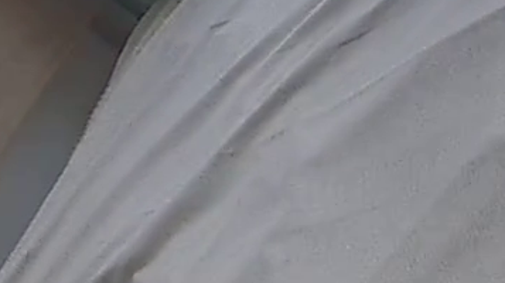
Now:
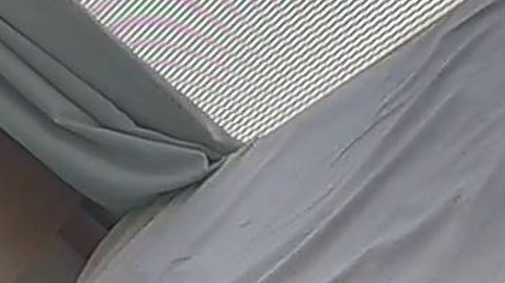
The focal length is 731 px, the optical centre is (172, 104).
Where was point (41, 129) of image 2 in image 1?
out of view
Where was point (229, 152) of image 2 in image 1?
out of view
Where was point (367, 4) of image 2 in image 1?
out of view
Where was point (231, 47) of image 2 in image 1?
out of view
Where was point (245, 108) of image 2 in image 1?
out of view
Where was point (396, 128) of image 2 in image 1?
out of view
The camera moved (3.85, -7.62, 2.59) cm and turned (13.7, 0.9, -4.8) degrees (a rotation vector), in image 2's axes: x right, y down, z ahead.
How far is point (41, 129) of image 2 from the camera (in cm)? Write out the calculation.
Same point in image 1: out of view, so can't triangulate
Depth by eye ≈ 135.6 cm
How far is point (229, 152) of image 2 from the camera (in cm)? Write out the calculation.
Same point in image 1: out of view, so can't triangulate
Depth by eye ≈ 137.4 cm
